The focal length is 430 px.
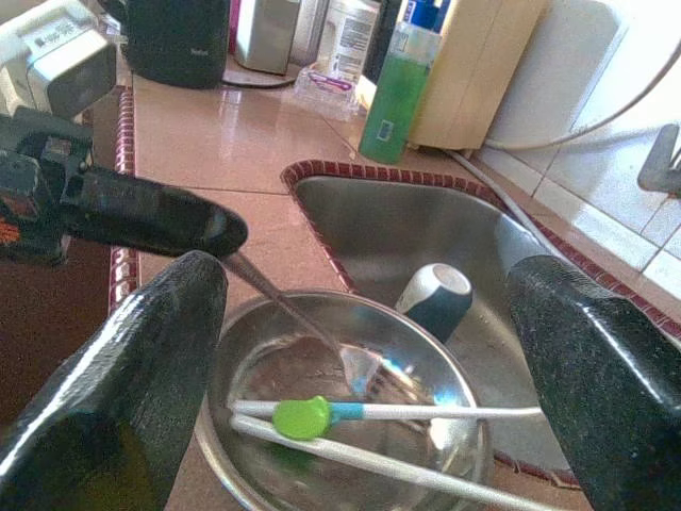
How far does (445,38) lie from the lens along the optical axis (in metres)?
0.56

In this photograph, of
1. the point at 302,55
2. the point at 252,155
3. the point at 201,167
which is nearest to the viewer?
the point at 201,167

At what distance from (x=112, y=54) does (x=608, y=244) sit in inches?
22.80

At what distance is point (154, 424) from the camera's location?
2.51 inches

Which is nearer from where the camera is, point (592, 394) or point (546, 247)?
point (592, 394)

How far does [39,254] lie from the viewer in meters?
0.16

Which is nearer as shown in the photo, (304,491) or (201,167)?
(304,491)

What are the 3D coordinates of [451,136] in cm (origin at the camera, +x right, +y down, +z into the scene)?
(17.4, -17.4, 66.0)

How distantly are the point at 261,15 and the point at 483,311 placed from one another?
0.66 metres

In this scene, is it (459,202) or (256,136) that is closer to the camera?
(256,136)

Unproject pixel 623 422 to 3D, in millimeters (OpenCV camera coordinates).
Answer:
(43, 26, 64)

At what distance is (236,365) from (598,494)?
181 mm

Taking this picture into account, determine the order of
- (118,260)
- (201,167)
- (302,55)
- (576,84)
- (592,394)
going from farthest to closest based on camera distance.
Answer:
(302,55) → (576,84) → (201,167) → (118,260) → (592,394)

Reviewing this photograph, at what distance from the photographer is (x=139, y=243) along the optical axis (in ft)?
0.58

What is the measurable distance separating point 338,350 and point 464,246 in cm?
42.0

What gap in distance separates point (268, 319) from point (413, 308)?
0.966 feet

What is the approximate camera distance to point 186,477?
0.18 meters

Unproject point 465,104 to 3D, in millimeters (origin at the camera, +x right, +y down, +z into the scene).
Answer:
(188, -216, 635)

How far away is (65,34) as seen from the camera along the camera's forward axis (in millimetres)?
180

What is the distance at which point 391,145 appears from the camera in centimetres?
57.4

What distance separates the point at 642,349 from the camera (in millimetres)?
64

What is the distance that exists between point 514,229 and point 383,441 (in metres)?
0.43

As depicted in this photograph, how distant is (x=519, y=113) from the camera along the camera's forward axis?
2.188ft
